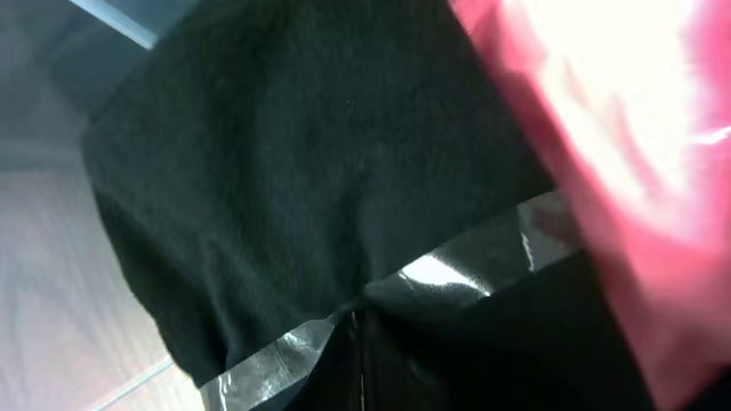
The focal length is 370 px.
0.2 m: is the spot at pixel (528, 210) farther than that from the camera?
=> No
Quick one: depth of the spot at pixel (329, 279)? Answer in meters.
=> 0.112
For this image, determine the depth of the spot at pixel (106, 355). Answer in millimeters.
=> 200
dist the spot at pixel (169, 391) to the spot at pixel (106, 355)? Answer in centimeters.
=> 4.5
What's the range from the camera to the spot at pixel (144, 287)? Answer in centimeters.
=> 12.6
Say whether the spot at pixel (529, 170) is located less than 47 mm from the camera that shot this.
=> No
